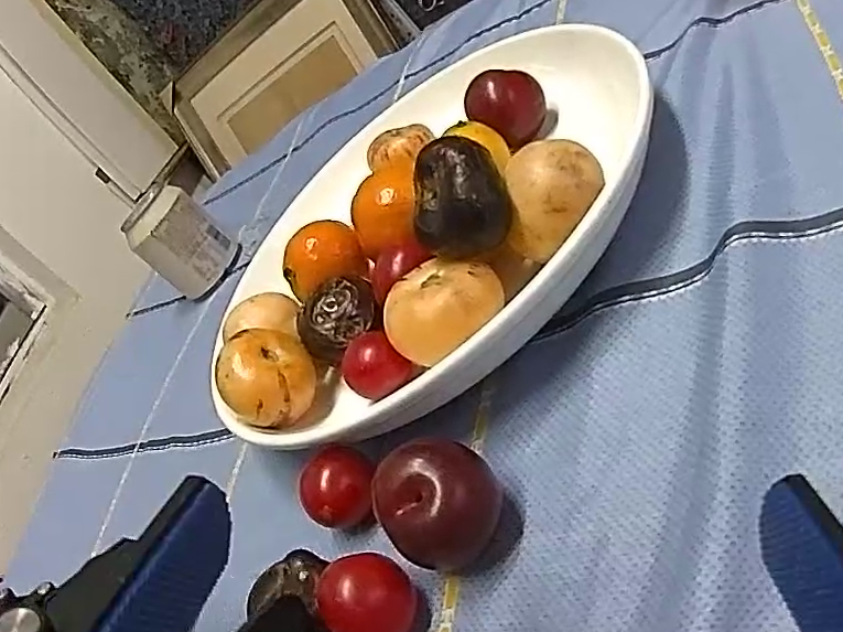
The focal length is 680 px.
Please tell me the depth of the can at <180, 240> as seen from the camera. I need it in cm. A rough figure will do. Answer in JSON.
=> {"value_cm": 50}
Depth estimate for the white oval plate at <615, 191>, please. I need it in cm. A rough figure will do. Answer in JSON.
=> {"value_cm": 22}
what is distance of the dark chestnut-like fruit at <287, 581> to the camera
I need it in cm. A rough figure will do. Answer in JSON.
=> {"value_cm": 22}
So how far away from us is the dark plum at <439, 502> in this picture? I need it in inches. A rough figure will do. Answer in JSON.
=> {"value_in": 7}
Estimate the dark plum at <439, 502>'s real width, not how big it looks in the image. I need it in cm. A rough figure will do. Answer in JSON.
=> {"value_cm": 4}
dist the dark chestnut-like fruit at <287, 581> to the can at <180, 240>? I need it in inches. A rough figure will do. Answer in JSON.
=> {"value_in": 14}
